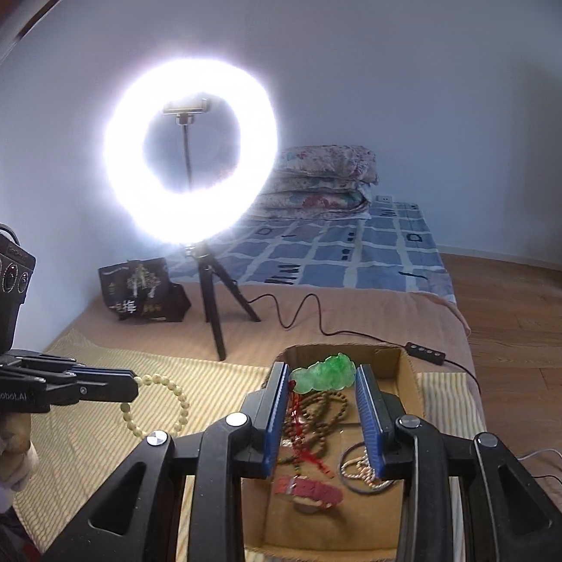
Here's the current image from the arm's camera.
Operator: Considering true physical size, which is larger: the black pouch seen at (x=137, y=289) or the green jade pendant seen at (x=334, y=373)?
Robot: The black pouch
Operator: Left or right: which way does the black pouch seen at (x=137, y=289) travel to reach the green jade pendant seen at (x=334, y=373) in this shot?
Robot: Right
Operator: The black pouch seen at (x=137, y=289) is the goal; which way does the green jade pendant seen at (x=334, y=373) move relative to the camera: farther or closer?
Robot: Farther
